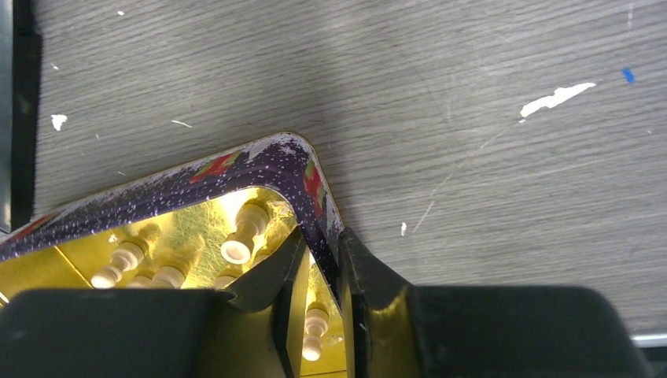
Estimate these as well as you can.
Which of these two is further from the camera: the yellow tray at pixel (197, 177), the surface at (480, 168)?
surface at (480, 168)
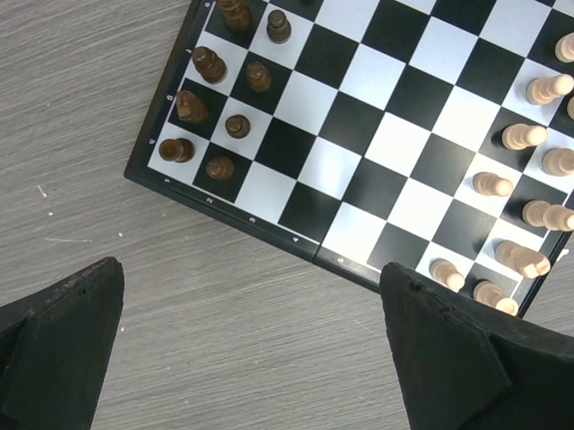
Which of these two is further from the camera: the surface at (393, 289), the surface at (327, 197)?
surface at (327, 197)
